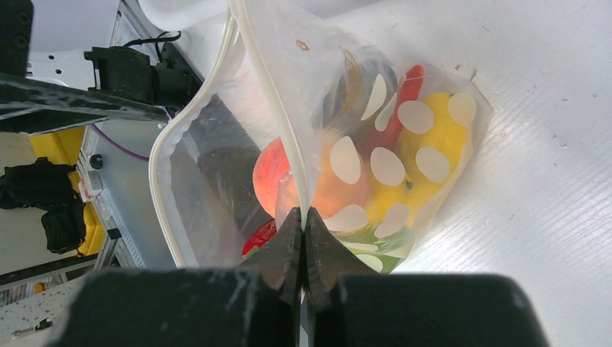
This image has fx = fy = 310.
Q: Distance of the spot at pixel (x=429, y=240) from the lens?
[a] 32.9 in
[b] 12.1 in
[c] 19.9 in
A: b
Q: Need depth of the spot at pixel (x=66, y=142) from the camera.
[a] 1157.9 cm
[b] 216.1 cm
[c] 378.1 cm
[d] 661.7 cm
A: b
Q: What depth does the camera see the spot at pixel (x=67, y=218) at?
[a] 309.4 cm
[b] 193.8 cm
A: b
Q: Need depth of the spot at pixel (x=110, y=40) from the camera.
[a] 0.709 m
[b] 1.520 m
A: a
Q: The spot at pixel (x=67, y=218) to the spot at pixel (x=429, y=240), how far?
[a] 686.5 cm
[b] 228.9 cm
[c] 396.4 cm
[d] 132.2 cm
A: b
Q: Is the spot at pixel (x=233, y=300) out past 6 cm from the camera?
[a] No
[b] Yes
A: a
